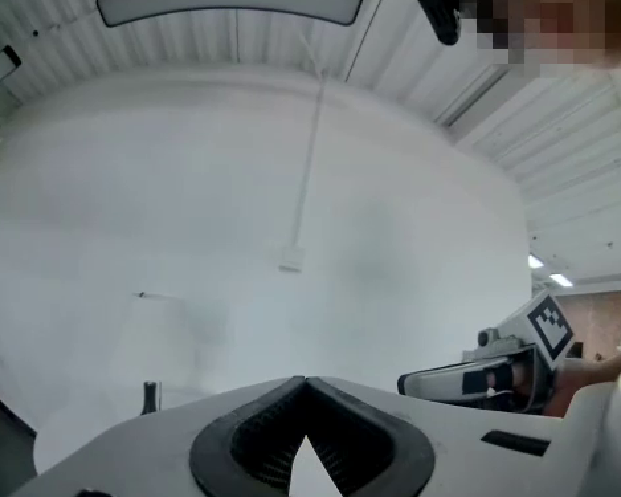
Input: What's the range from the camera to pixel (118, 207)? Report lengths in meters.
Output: approx. 0.691 meters
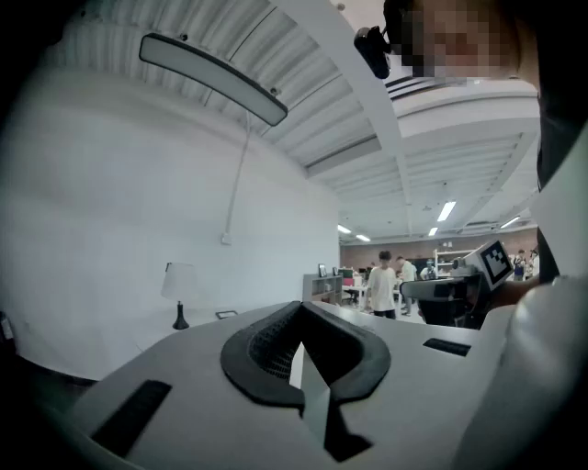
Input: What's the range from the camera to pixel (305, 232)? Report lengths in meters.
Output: approx. 1.848 meters
